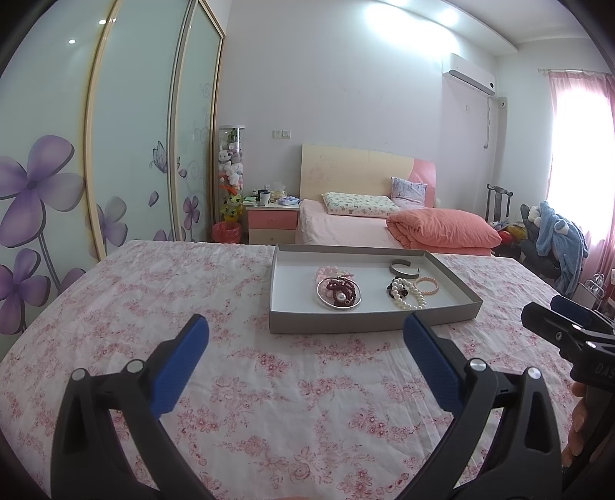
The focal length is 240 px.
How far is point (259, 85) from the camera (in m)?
1.850
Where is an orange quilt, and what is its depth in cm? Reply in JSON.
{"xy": [442, 229], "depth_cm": 119.9}
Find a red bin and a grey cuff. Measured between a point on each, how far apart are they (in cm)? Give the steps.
Red bin: at (227, 233), depth ≈ 193.2 cm
Grey cuff: at (404, 268), depth ≈ 45.6 cm
Gap in the image plane ≈ 89.6 cm
Depth gap = 193.2 - 45.6 = 147.6 cm
Total distance = √(gap in the image plane² + depth gap²) = √(89.6² + 147.6²) = 172.7 cm
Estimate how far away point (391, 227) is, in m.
1.641
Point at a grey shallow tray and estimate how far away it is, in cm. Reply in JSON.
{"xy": [369, 321], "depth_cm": 27.4}
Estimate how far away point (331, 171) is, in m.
2.176
